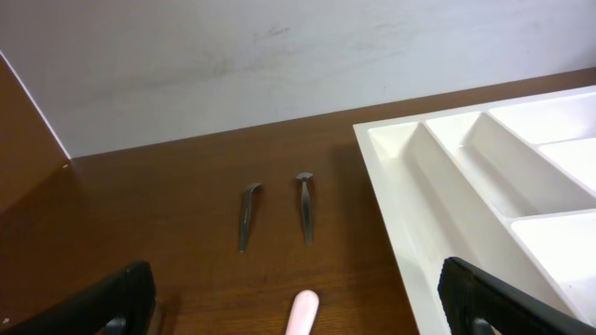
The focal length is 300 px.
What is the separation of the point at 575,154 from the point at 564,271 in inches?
7.25

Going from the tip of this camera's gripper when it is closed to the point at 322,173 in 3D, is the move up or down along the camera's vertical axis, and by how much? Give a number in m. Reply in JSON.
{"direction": "up", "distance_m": 0.026}

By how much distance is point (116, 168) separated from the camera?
574mm

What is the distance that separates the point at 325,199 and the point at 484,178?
0.194m

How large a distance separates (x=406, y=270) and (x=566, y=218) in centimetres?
13.9

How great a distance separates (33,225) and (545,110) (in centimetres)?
75.5

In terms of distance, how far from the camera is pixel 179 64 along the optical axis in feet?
1.859

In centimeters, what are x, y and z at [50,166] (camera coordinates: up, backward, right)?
(0.5, -61.6, -51.2)

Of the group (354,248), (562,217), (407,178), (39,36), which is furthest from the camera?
(39,36)

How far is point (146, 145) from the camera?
65.0cm

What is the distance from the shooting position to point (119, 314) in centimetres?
7.8

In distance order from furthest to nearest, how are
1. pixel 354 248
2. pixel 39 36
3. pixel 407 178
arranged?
pixel 39 36
pixel 407 178
pixel 354 248

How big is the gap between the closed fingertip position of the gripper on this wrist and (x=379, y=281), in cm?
20.3

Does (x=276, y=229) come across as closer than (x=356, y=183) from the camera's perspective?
Yes

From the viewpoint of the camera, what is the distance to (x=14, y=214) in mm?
498

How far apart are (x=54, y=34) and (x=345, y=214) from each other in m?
0.610

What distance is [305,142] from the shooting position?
0.520 metres

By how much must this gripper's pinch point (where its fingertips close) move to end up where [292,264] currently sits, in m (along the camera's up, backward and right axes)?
(-0.064, -0.210, -0.006)

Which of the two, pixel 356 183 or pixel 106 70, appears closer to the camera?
pixel 356 183

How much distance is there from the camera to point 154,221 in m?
0.410

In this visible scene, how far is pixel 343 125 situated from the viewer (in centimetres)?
55.4

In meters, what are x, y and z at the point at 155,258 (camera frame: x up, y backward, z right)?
(-0.105, -0.350, -0.168)

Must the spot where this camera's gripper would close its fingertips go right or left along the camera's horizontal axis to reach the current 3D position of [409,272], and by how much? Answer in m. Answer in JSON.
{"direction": "right", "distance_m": 0.079}

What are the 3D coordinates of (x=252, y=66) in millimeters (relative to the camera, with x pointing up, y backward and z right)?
(192, -568, -87)

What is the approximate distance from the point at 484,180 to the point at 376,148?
136 mm

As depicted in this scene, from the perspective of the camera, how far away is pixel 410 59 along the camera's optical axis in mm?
561

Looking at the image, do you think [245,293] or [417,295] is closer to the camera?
[417,295]
